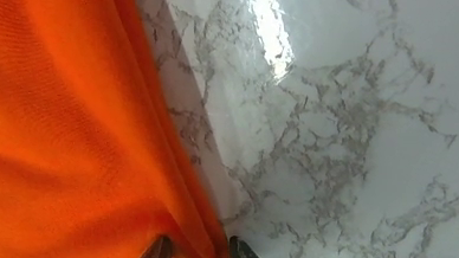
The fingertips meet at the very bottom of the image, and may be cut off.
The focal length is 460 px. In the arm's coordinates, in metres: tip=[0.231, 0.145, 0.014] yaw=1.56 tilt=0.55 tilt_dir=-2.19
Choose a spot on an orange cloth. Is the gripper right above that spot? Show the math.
Orange cloth: at (7, 149)
Going straight down, the gripper lands at: (200, 250)
Offset right in the picture ≈ -0.067 m
Offset up in the picture ≈ 0.025 m
Picture right, in the arm's axes = (cos(yaw), sin(yaw)) = (cos(1.56), sin(1.56)) = (0.011, 1.000)
Picture up, in the arm's axes = (-sin(yaw), cos(yaw)) = (-1.000, 0.011)
Move = offset right × picture right + offset up × picture up = -0.067 × (0.011, 1.000) + 0.025 × (-1.000, 0.011) = (-0.026, -0.067) m
Goal = tip + move = (0.231, 0.145) + (-0.026, -0.067) = (0.205, 0.078) m
Length of the move = √((-0.026)² + (-0.067)²) = 0.072 m
Lined up (within 0.02 m)? 0.072 ≥ 0.02, so no
